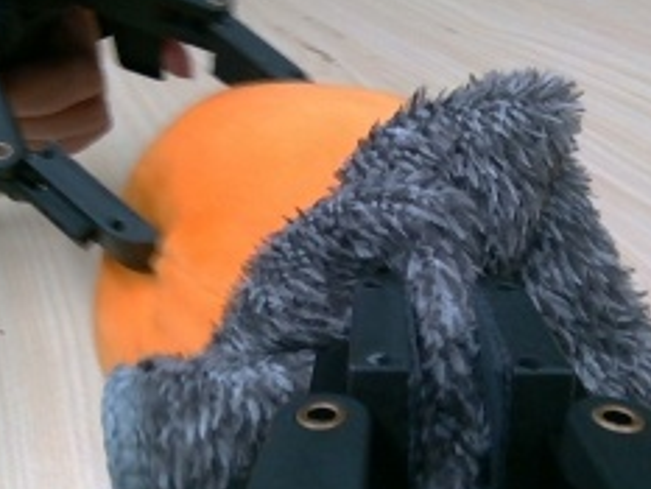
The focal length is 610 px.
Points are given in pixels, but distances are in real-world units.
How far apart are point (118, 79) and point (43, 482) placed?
323 mm

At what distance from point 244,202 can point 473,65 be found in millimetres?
280

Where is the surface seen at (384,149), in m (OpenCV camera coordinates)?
(0.010, -0.016, 0.102)

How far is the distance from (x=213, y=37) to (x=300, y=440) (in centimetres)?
15.8

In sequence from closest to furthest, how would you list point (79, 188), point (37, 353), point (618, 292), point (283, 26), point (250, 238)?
point (618, 292) < point (250, 238) < point (79, 188) < point (37, 353) < point (283, 26)

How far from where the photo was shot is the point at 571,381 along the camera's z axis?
0.226 ft

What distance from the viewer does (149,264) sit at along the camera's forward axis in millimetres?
156

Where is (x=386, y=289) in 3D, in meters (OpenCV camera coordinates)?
(0.009, 0.007, 0.090)

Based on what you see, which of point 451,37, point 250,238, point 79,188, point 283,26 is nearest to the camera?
point 250,238

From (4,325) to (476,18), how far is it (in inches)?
13.54

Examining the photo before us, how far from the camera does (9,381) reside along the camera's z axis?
0.812 ft

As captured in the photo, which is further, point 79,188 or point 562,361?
point 79,188

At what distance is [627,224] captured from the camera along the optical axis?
9.40 inches

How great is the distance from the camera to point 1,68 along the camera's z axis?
20.2 cm

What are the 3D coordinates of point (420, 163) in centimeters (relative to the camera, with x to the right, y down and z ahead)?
(1.6, -1.3, 9.9)

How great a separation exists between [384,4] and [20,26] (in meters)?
0.327

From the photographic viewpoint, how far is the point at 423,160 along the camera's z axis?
0.100m

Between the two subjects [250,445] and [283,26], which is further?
[283,26]

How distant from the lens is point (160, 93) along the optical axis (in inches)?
16.66

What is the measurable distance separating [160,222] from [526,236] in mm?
94

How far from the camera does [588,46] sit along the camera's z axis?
1.180 feet

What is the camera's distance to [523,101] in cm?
9.9
